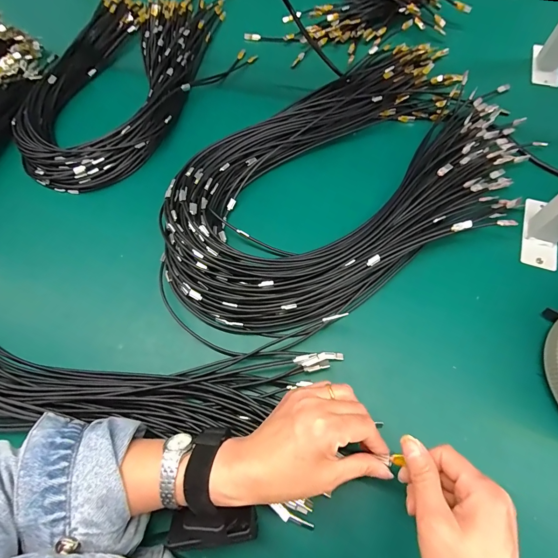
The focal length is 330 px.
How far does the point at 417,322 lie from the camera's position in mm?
385

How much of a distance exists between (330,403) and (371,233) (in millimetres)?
216

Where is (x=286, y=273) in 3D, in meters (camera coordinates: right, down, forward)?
(0.008, -0.007, 0.385)

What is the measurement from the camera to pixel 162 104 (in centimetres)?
51.4

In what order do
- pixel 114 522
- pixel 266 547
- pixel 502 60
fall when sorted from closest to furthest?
pixel 114 522 → pixel 266 547 → pixel 502 60

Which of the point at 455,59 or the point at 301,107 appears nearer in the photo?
the point at 301,107

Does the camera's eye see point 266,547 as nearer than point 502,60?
Yes

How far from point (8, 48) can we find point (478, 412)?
0.921 meters

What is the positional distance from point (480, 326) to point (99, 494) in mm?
396

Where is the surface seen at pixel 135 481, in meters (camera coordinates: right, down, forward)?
(-0.113, 0.160, 0.266)

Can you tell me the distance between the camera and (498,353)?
361 mm

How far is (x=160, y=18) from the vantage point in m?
0.647

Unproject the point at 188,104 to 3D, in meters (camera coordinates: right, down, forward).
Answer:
(-0.152, -0.292, 0.550)

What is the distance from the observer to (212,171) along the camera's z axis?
1.454 feet

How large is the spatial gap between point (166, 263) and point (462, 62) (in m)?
0.597

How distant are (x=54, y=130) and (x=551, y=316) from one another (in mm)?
770

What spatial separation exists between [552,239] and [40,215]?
0.687 m

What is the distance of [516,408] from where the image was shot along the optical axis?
13.37 inches

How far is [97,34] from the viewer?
61.7 centimetres

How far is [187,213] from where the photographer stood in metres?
0.406

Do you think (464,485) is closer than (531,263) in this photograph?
Yes

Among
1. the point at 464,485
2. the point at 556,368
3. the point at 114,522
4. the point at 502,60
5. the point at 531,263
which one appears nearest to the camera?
the point at 464,485

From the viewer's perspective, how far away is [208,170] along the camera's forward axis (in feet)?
1.445
